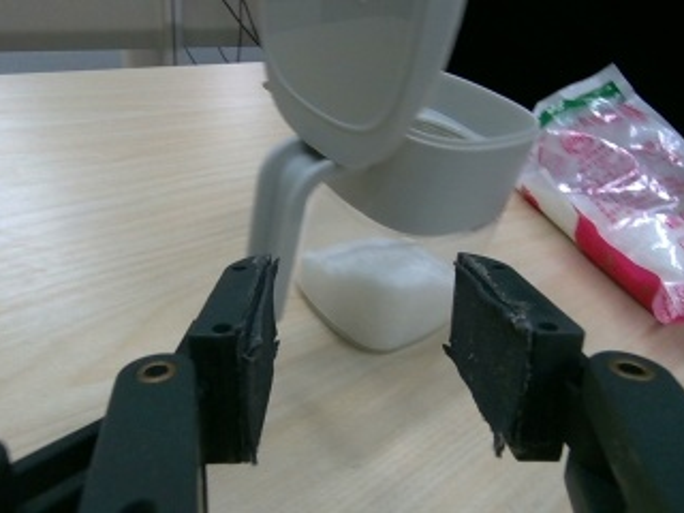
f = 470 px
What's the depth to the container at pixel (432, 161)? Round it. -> ~15 centimetres
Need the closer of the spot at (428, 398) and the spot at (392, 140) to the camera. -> the spot at (392, 140)
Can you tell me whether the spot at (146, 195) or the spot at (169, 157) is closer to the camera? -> the spot at (146, 195)
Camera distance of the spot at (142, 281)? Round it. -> ~22 centimetres
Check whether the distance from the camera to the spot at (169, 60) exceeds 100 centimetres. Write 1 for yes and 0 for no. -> 1
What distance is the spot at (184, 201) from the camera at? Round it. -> ~28 centimetres
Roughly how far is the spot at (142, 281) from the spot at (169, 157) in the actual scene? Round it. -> ~13 centimetres
